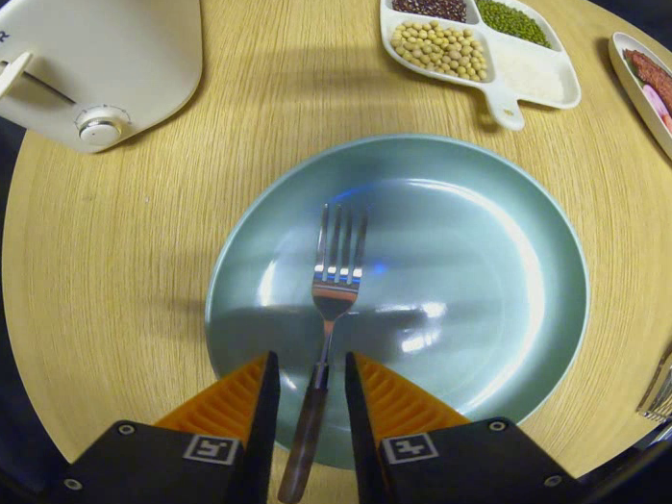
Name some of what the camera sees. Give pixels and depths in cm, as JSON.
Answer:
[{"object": "plate", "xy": [515, 228], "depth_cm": 15.6}, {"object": "fork", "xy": [332, 286], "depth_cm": 16.4}]

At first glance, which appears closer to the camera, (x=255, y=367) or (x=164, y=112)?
(x=255, y=367)

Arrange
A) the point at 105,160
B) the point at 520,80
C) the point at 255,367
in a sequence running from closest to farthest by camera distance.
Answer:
the point at 255,367 → the point at 520,80 → the point at 105,160

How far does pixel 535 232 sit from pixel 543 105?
0.392 ft

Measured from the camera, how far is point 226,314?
5.85 inches

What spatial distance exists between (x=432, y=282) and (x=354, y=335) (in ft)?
0.174

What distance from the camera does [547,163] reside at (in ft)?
0.556

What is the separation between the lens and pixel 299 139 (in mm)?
178

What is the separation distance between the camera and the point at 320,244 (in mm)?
164

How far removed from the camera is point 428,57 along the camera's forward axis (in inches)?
6.41

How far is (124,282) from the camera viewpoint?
179mm

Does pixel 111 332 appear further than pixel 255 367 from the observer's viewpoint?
Yes

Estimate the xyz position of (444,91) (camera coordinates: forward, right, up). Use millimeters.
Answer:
(176, 75, 120)

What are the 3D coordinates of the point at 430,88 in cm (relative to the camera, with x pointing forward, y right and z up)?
(17.7, 6.5, 12.3)

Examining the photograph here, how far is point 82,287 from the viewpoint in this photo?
0.591ft

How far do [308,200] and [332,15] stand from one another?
0.620ft

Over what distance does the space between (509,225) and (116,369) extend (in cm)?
28.3

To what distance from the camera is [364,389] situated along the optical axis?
0.111 m
